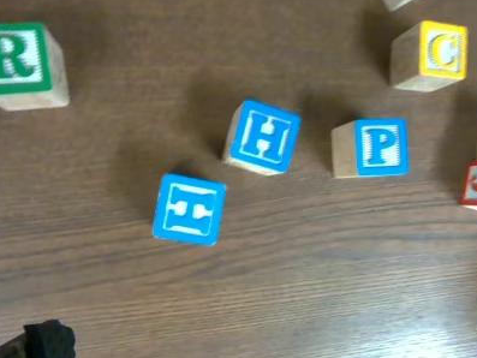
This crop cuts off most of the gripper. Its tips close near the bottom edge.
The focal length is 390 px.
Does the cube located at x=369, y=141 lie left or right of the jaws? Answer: The answer is right.
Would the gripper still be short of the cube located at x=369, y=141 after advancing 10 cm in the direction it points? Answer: yes
